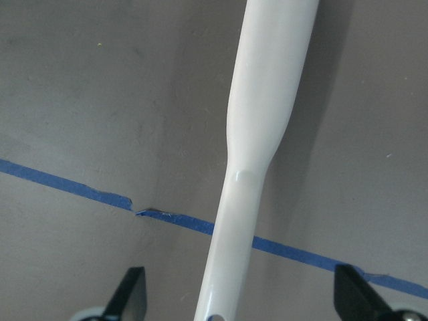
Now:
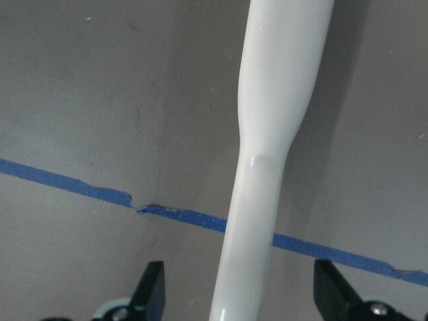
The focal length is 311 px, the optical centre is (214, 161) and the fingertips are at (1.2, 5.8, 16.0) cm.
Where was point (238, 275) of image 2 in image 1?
[222, 273]
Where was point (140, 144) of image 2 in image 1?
[141, 155]
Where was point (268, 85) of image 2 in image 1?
[252, 112]
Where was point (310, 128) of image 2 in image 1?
[291, 145]
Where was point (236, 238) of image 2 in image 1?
[221, 242]
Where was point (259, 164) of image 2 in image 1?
[243, 179]
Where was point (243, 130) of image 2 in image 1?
[230, 148]
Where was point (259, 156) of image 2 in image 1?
[243, 171]
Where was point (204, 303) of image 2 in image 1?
[193, 298]
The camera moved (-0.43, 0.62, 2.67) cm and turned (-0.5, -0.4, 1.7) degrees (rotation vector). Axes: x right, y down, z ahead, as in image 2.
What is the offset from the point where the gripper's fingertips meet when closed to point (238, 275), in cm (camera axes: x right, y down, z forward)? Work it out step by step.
Match in image 1: (222, 273)
Lens distortion: small
Without the rotation = (222, 273) rotated by (0.5, 0.4, -1.7) degrees = (227, 270)
Disparity in x = 227 - 238 = -11 px
Pixels from centre = 227 - 214 = 13 px
Depth = (focal length * move right - pixels from centre * move ahead) / disparity = (311 * (-0.43) - 13 * 2.67) / (-11) = (-133.73 - 34.71) / (-11) = -168.44 / (-11) = 15.3 cm
Right of the camera = (x - centre x) * depth / focal length = (238 - 214) * 15.3 / 311 = 1.2 cm
Down from the camera = (y - centre y) * depth / focal length = (275 - 161) * 15.3 / 311 = 5.6 cm
From the fingertips = (right, down, depth) - fingertips = (1.2, 5.6, 15.3) - (1.2, 5.8, 16.0) = (0.0, -0.2, -0.7) cm
Between the fingers? yes
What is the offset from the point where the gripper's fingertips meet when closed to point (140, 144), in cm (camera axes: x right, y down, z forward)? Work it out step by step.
Match in image 1: (141, 155)
Lens distortion: small
Without the rotation = (141, 155) rotated by (0.5, 0.4, -1.7) degrees = (143, 154)
Disparity in y = 154 - 144 = 10 px
Pixels from centre = 154 - 161 = -7 px
Depth = (focal length * move down - pixels from centre * move ahead) / disparity = (311 * 0.62 - (-7) * 2.67) / 10 = (192.82 - (-18.69)) / 10 = 211.51 / 10 = 21.2 cm
Right of the camera = (x - centre x) * depth / focal length = (140 - 214) * 21.2 / 311 = -5.0 cm
Down from the camera = (y - centre y) * depth / focal length = (144 - 161) * 21.2 / 311 = -1.2 cm
From the fingertips = (right, down, depth) - fingertips = (-5.0, -1.2, 21.2) - (1.2, 5.8, 16.0) = (-6.2, -7.0, 5.2) cm
Between the fingers? no
